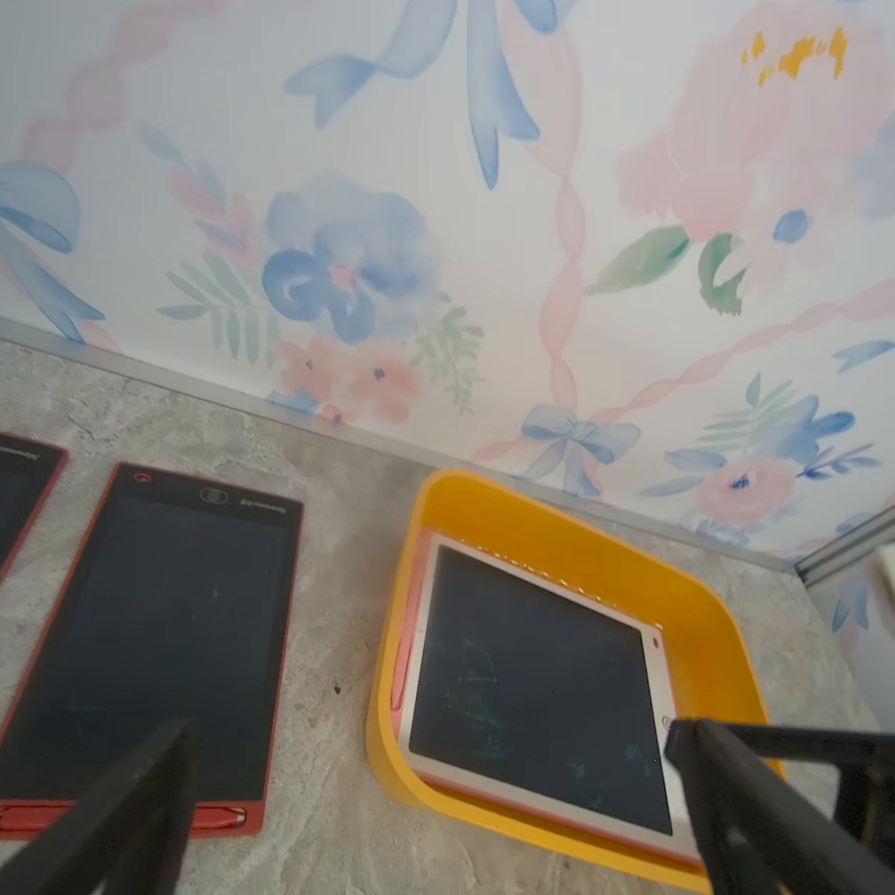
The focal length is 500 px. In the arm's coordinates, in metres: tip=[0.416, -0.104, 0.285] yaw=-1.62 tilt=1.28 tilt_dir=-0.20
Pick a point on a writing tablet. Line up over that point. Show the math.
Writing tablet: at (535, 716)
Where the gripper would land: below the image
Gap right in the image ≈ 0.211 m
Gap up in the image ≈ 0.114 m
Image right, in the arm's axes = (cos(yaw), sin(yaw)) = (cos(-1.62), sin(-1.62)) = (-0.049, -0.999)
Image up, in the arm's axes = (-sin(yaw), cos(yaw)) = (0.999, -0.049)
Move = gap right × image right + gap up × image up = 0.211 × (-0.049, -0.999) + 0.114 × (0.999, -0.049) = (0.104, -0.216) m
Goal = tip + move = (0.416, -0.104) + (0.104, -0.216) = (0.520, -0.320) m
Length of the move = √(0.104² + (-0.216)²) = 0.240 m
Lined up to begin with (within 0.02 m)? 0.240 ≥ 0.02, so no
